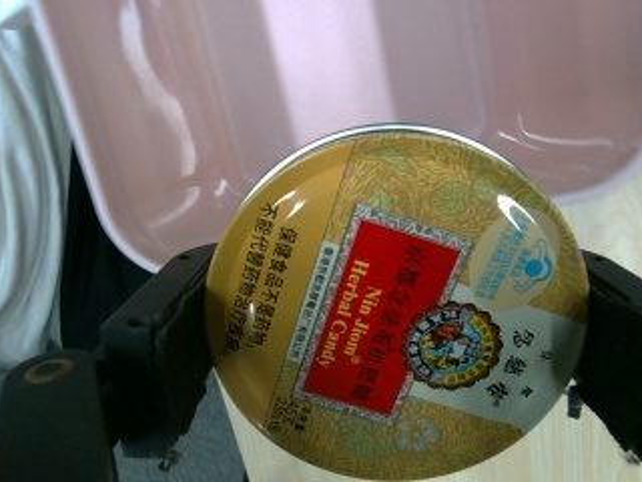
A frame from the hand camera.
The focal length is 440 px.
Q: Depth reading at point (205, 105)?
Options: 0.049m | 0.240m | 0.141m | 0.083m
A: 0.240m
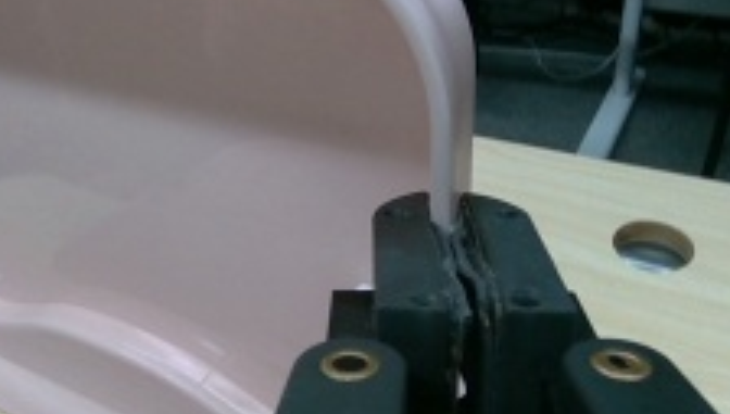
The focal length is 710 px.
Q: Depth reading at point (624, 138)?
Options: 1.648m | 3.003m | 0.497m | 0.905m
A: 1.648m
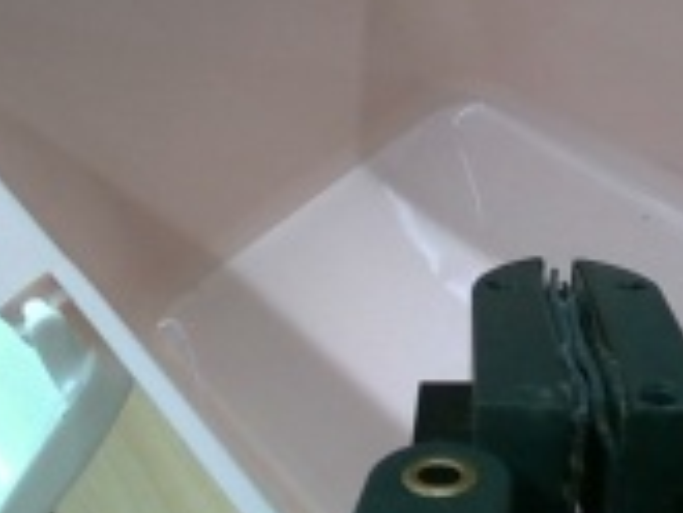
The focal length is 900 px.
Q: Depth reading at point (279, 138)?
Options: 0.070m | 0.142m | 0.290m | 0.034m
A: 0.290m
